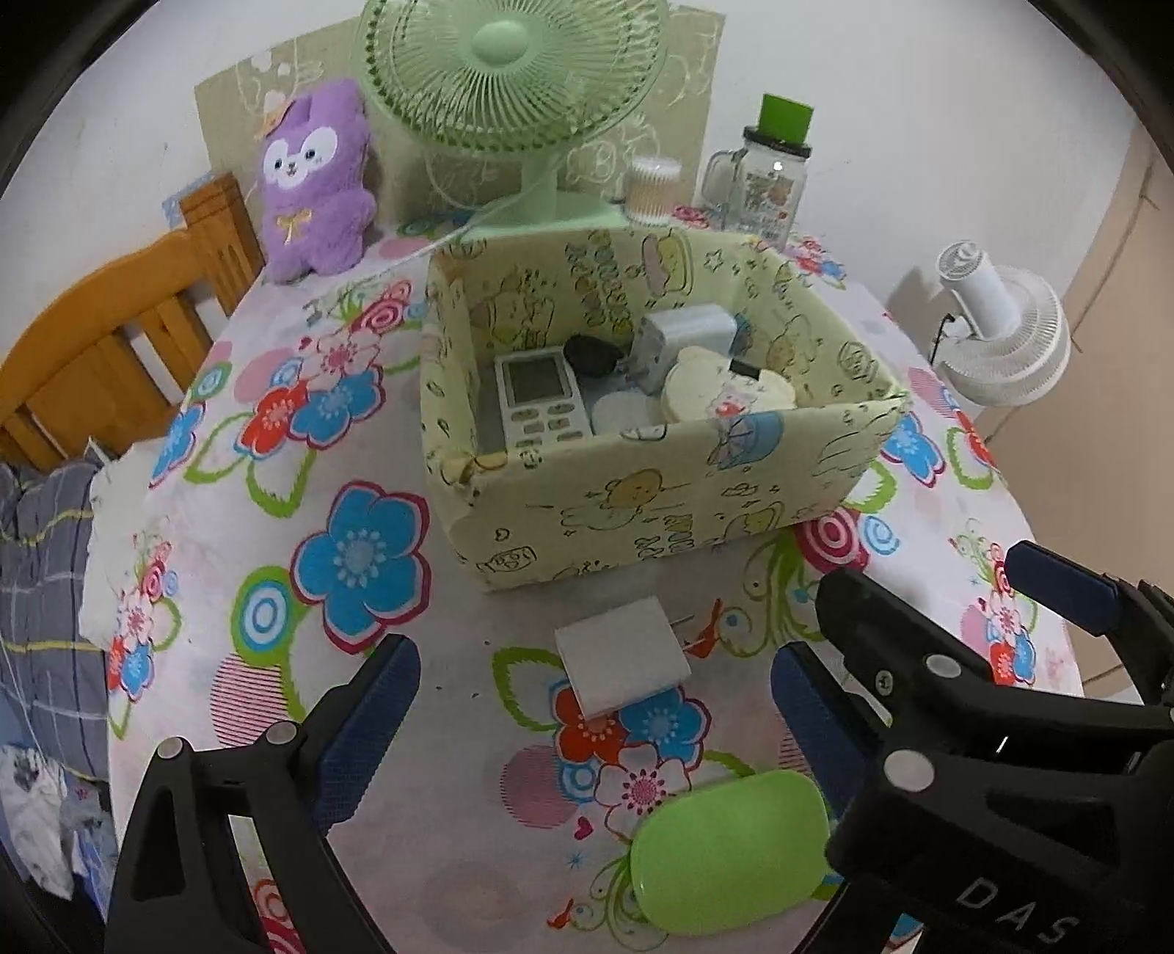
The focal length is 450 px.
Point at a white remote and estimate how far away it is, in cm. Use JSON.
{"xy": [540, 401], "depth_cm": 23.4}
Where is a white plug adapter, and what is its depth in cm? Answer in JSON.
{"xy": [624, 665], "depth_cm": 17.0}
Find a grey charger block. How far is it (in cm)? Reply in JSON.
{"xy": [683, 335], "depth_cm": 23.5}
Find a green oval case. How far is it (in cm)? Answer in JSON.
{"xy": [727, 845], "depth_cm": 14.6}
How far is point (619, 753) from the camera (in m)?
0.174
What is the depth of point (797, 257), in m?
0.421
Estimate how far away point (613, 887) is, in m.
0.141
